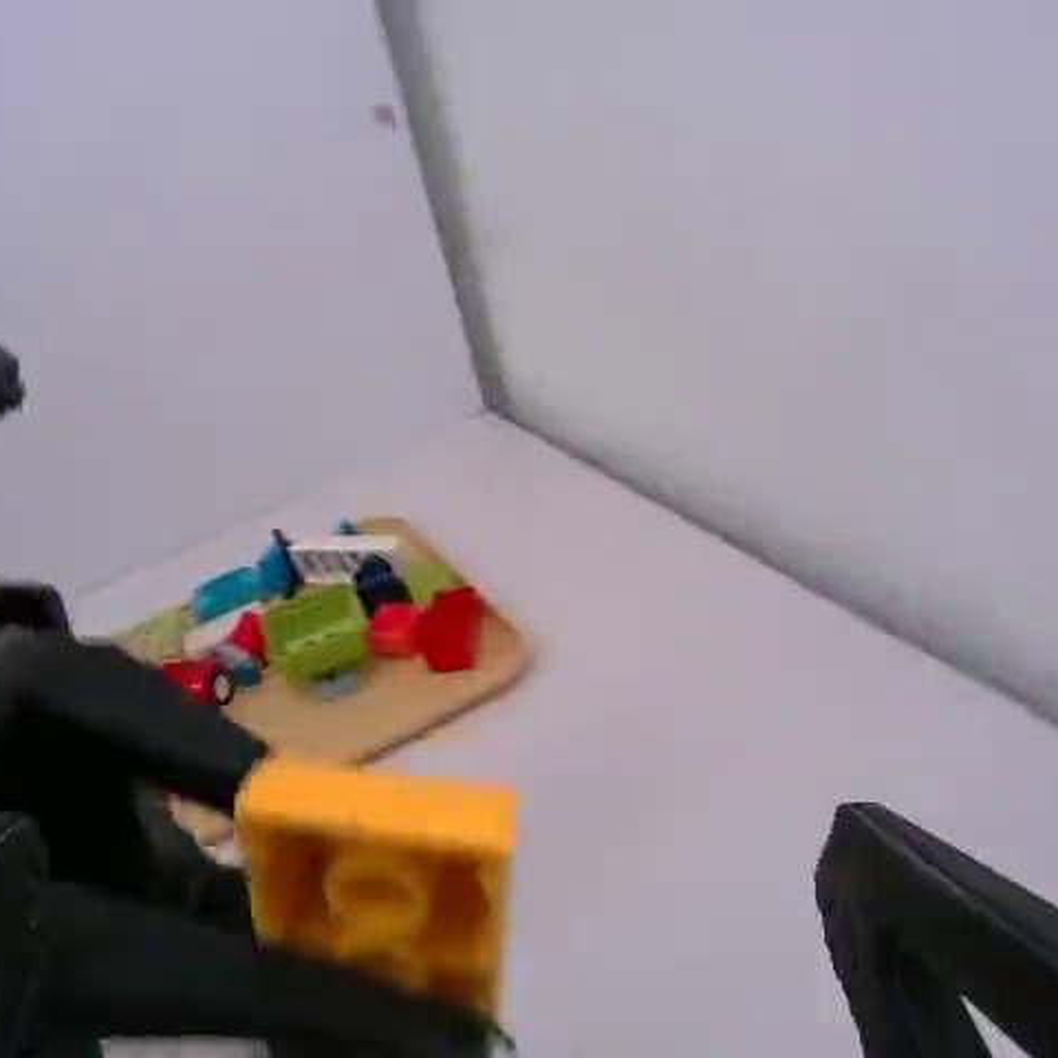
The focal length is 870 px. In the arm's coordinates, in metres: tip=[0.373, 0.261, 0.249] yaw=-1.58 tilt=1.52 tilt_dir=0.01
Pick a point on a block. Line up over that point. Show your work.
Block: pixel (380, 884)
Spot straight below the gripper: (459, 913)
Gap right in the image ≈ -0.010 m
Gap up in the image ≈ 0.006 m
Image right, in the arm's axes = (cos(yaw), sin(yaw)) = (cos(-1.58), sin(-1.58)) = (-0.009, -1.000)
Image up, in the arm's axes = (-sin(yaw), cos(yaw)) = (1.000, -0.009)
Move = gap right * image right + gap up * image up = -0.010 * (-0.009, -1.000) + 0.006 * (1.000, -0.009) = (0.006, 0.010) m
New position = tip + move = (0.373, 0.261) + (0.006, 0.010) = (0.379, 0.271) m
Distance to move = sqrt(0.006^2 + 0.010^2) = 0.012 m
Already lined up (within 0.02 m)? 0.012 < 0.02, so yes
